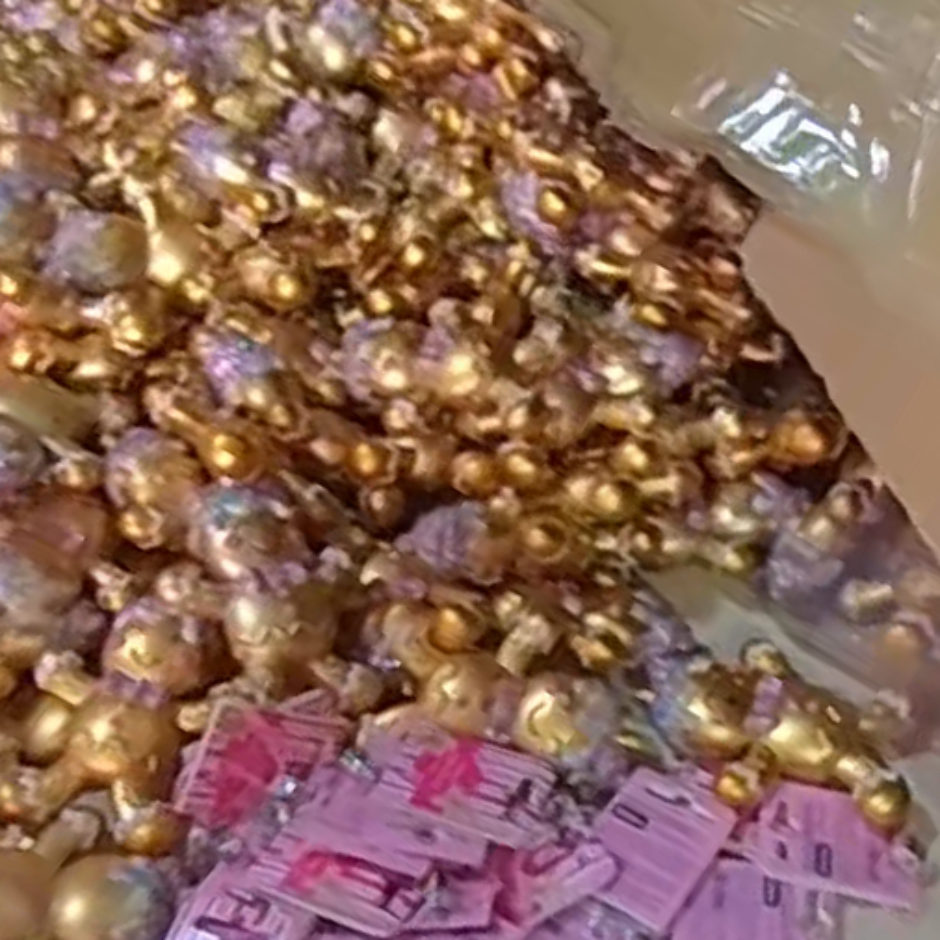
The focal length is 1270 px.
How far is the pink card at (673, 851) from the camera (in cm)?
49.7
